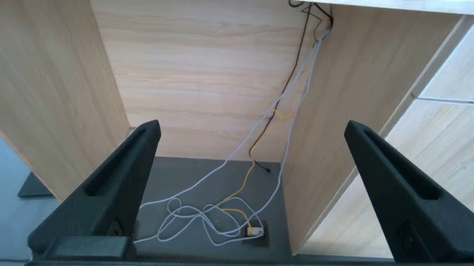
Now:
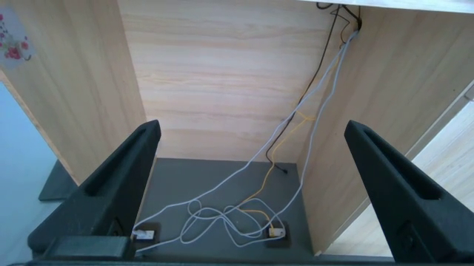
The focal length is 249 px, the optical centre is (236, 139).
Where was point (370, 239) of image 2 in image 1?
[343, 238]
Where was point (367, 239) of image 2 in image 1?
[340, 238]
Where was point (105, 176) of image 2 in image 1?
on the gripper
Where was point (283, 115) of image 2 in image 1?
[262, 114]
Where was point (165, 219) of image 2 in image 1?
[143, 216]
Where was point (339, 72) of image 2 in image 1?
[314, 70]
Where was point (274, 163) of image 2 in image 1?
[254, 162]
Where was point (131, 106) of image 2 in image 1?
[107, 103]
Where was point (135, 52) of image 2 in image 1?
[110, 50]
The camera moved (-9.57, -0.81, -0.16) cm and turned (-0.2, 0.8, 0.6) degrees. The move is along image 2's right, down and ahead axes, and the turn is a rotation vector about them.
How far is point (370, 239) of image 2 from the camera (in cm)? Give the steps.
Same point in image 1: (343, 238)
Lens distortion: small
Corrected for the turn = (343, 238) rotated by (0.2, -0.8, -0.6) degrees = (340, 235)
Shift in x = 340 − 370 = -30 px
Pixels from centre = 340 − 236 = 104 px
Depth = (focal length × move right − pixels from centre × move ahead) / shift = (249 × (-9.57) − 104 × (-0.16)) / (-30) = (-2382.93 − (-16.64)) / (-30) = -2366.29 / (-30) = 78.9 cm
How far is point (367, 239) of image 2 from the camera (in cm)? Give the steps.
Same point in image 1: (340, 238)
Lens distortion: small
Corrected for the turn = (340, 238) rotated by (0.2, -0.8, -0.6) degrees = (337, 235)
Shift in x = 337 − 367 = -30 px
Pixels from centre = 337 − 236 = 101 px
Depth = (focal length × move right − pixels from centre × move ahead) / shift = (249 × (-9.57) − 101 × (-0.16)) / (-30) = (-2382.93 − (-16.16)) / (-30) = -2366.77 / (-30) = 78.9 cm
